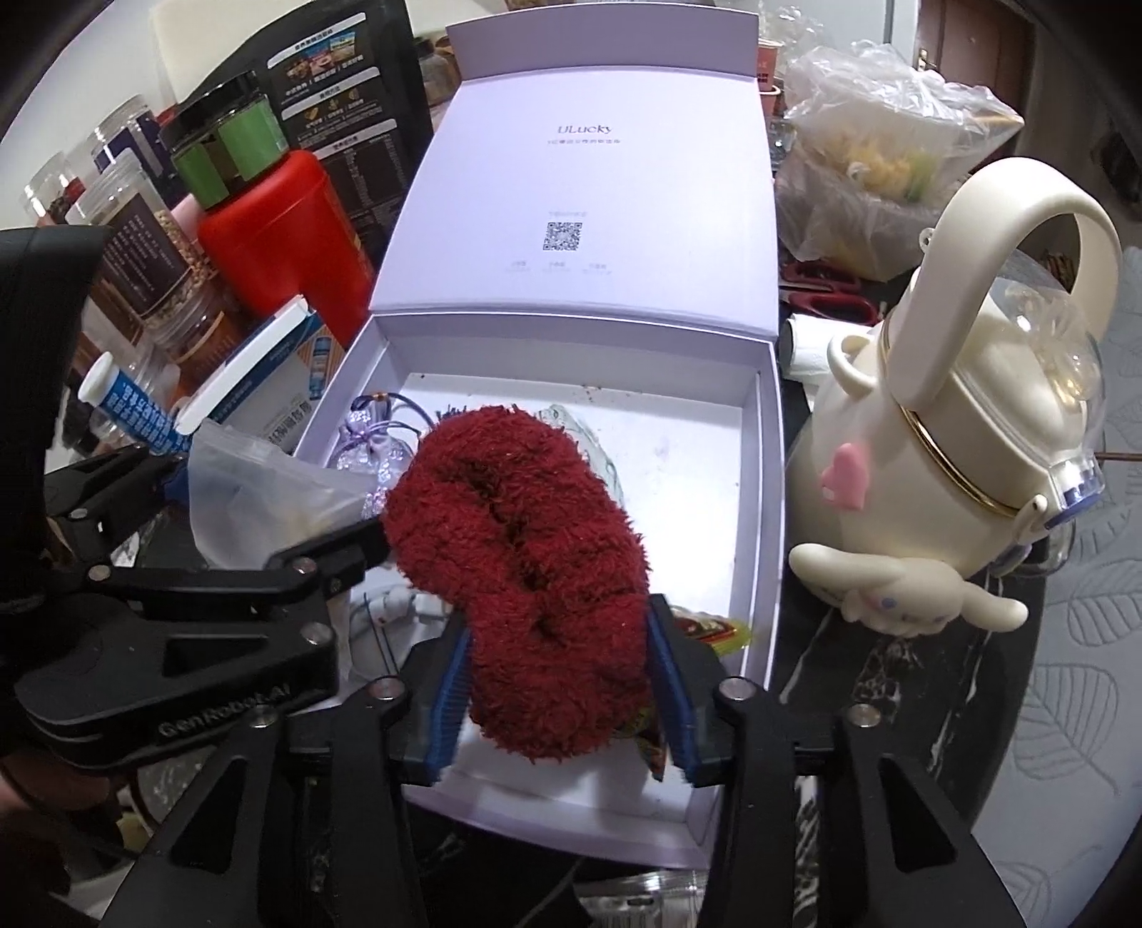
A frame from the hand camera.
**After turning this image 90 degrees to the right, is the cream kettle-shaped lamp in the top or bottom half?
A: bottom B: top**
A

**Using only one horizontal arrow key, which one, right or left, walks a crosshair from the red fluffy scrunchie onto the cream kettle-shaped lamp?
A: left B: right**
B

